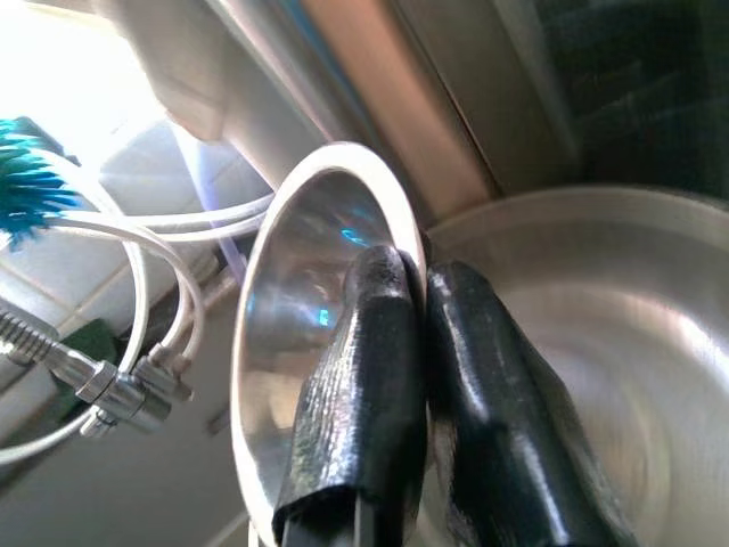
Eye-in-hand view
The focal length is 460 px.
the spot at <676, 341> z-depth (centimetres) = 15.0
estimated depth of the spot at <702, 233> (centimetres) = 14.1
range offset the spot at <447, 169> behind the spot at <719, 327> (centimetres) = 7.7
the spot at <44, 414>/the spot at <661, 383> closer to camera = spot at <661, 383>
